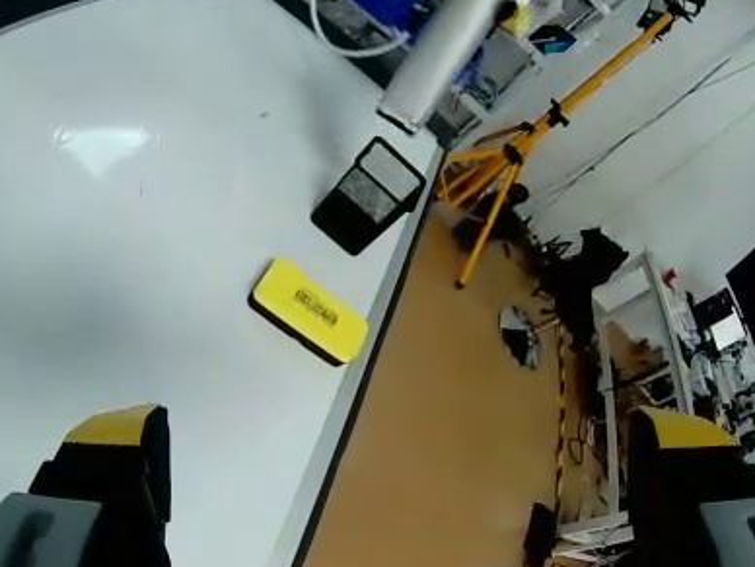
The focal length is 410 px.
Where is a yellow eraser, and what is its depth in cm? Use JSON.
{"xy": [287, 297], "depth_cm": 34.9}
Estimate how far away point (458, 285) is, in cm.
198.7
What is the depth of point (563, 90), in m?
2.27
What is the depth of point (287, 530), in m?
0.25
